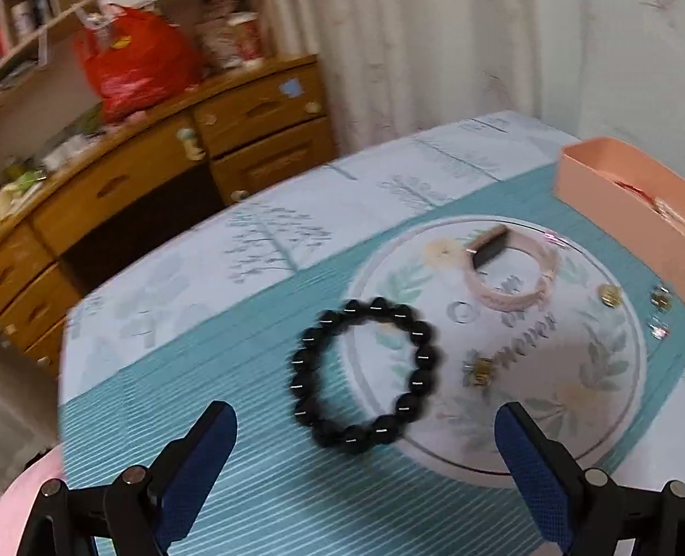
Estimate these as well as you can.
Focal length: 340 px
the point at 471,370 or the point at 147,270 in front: point at 471,370
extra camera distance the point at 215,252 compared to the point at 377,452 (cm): 14.1
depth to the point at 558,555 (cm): 8.9
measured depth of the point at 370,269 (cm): 23.7
